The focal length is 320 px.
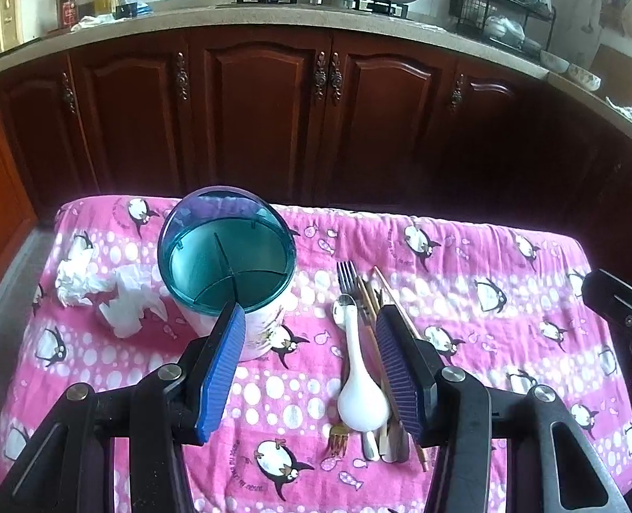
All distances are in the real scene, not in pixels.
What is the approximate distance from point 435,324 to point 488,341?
0.079 m

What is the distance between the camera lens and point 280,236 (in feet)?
0.969

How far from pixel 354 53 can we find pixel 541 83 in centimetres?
71.0

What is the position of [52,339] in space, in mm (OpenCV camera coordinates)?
(-313, 106, 282)

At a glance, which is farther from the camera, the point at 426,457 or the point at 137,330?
the point at 137,330

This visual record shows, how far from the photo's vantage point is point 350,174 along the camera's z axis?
1.074 m

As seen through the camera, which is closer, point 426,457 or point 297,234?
point 426,457

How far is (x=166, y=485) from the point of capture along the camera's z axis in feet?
0.150

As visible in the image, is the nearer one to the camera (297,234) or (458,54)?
(297,234)

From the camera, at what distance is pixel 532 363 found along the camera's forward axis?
1.101ft

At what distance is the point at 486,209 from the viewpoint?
1.252 m

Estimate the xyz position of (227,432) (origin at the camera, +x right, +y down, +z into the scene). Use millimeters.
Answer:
(-82, 167, 265)

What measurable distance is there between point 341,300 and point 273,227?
0.464 ft

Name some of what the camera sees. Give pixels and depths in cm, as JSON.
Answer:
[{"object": "white ceramic spoon", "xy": [361, 397], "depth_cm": 29.6}, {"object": "white utensil holder", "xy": [261, 334], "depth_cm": 28.4}, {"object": "gold fork", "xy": [339, 439], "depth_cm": 27.4}, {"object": "pink penguin-print cloth", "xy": [498, 302], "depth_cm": 40.4}]

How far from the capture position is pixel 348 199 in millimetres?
1154

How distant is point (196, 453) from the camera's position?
0.243 m

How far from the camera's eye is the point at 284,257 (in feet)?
0.937

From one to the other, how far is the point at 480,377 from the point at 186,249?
35.0cm
